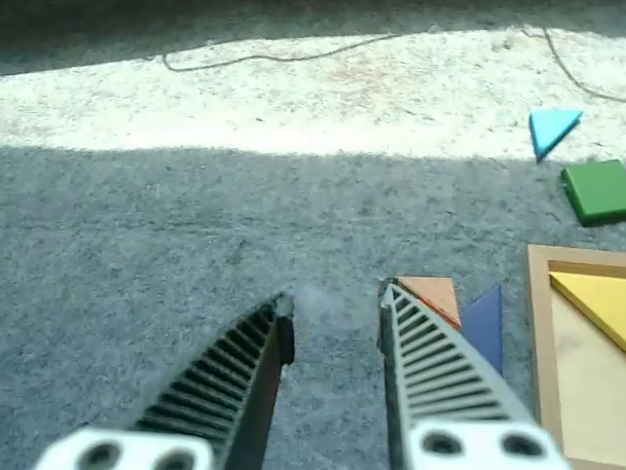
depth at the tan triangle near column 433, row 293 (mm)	272
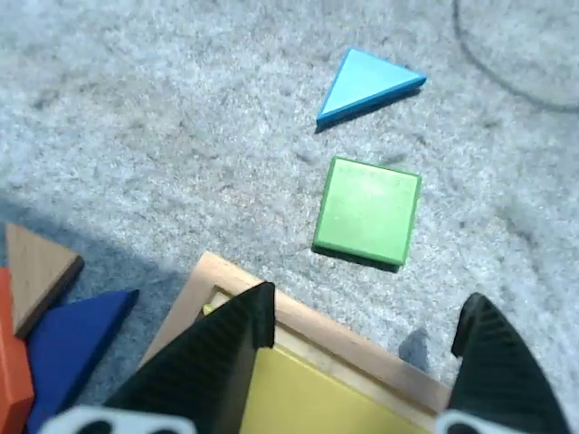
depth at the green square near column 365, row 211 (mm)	153
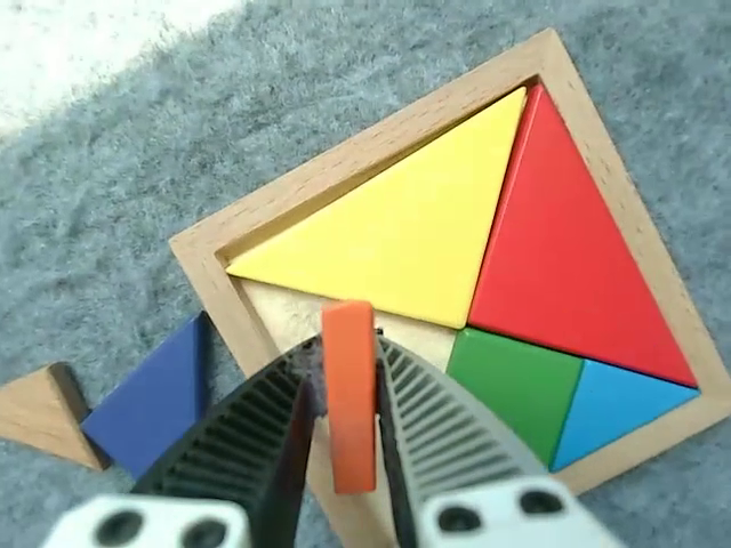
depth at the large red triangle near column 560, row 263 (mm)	140
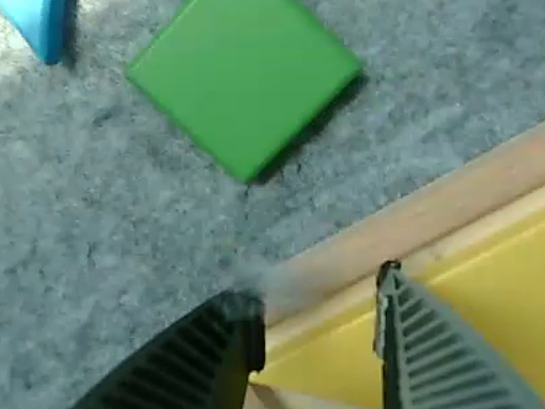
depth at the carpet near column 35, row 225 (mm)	145
